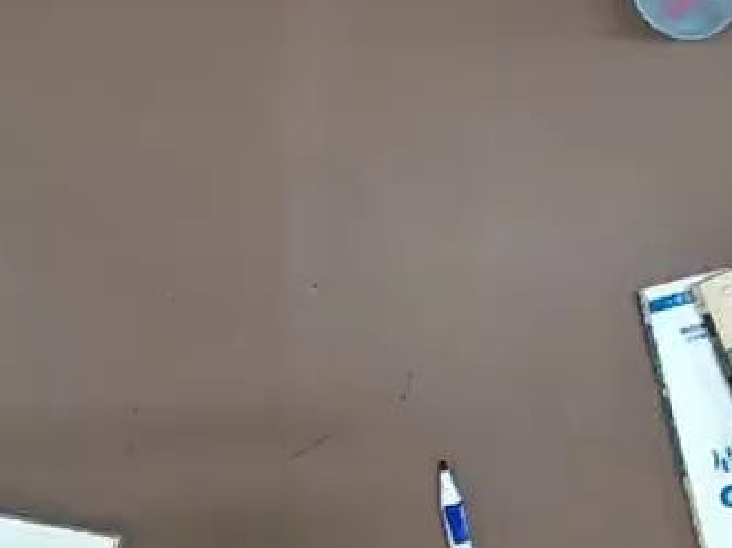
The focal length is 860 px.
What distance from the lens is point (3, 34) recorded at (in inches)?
24.97

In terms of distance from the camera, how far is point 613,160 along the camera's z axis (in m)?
0.62

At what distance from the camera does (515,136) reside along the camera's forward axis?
62.1 cm

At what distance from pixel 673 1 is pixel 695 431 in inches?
11.75

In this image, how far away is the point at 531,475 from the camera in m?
0.61

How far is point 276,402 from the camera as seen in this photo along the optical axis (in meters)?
0.61

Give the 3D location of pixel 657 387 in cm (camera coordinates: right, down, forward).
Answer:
(20.9, 8.1, 60.6)

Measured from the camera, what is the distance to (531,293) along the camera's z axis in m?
0.61

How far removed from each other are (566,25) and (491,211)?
0.15 m

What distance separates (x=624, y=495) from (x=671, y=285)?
154 millimetres

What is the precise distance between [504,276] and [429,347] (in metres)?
0.07

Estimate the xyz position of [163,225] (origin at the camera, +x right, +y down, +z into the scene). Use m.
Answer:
(-0.145, -0.035, 0.623)

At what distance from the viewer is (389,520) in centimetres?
60.6

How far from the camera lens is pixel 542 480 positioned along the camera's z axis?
1.985 feet

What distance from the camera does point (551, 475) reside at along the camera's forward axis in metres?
0.60

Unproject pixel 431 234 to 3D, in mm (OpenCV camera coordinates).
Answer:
(47, -28, 618)

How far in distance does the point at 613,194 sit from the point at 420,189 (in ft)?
0.46

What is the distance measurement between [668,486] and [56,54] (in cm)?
54.0
